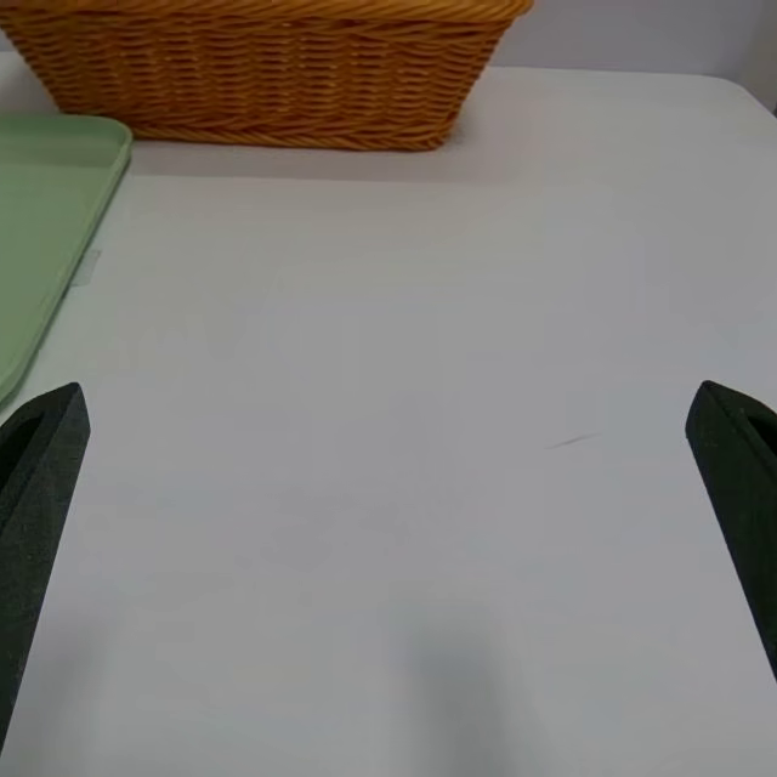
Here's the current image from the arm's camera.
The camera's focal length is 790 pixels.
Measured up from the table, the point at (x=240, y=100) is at twenty-eight millimetres.
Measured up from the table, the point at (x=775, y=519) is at one hundred thirteen millimetres.
